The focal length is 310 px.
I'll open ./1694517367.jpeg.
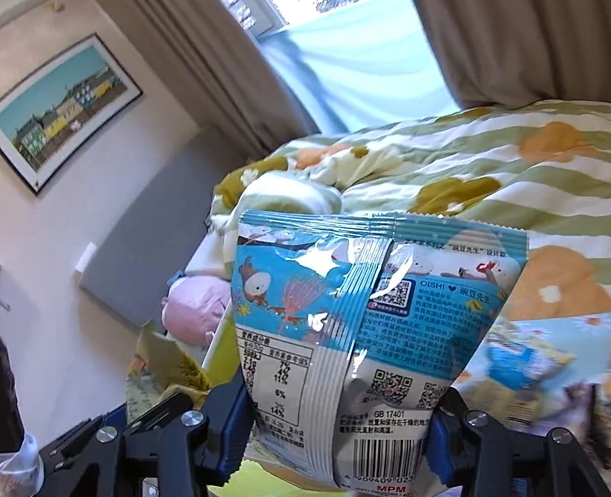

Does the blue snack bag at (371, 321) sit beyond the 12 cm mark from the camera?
No
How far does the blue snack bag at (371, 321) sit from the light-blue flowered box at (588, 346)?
31.8 cm
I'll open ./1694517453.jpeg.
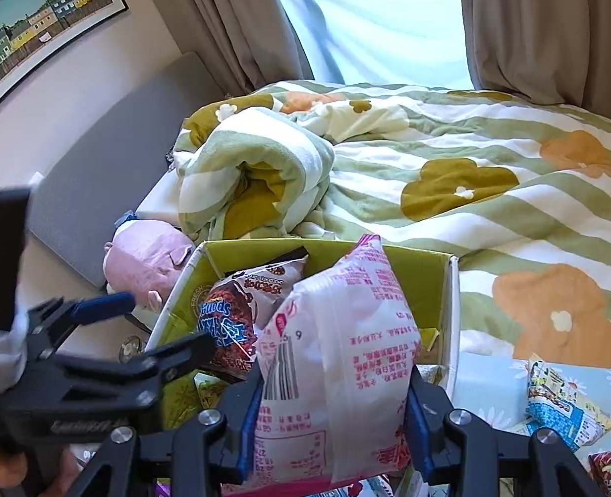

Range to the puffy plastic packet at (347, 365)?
8.6 cm
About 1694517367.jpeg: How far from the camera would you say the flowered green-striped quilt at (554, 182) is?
52.0 cm
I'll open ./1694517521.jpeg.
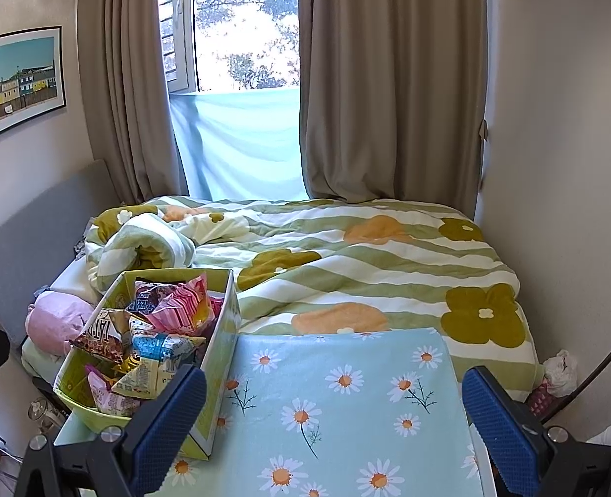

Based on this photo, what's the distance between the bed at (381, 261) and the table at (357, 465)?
70.0 cm
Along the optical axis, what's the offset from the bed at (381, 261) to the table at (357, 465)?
-63.4 cm
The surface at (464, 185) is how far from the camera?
138.2 cm
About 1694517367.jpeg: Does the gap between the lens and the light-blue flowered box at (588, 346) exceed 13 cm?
Yes
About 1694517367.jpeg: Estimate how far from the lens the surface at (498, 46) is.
73.8 cm
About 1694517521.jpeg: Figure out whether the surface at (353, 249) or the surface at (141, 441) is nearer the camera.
The surface at (141, 441)
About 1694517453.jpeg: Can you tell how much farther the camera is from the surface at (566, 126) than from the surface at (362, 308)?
44.8 cm
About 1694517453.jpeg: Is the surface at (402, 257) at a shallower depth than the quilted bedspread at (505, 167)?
Yes
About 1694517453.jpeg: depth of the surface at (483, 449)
5.4 cm
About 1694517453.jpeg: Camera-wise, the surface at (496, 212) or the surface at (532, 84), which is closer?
The surface at (496, 212)
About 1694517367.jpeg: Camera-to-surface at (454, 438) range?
6.3 cm
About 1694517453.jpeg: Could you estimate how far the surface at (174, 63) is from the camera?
106.4 cm
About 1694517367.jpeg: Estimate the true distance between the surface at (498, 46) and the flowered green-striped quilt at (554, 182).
61.9 cm
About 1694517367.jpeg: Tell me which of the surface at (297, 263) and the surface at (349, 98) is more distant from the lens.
The surface at (349, 98)
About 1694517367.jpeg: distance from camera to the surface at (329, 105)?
141.4 cm
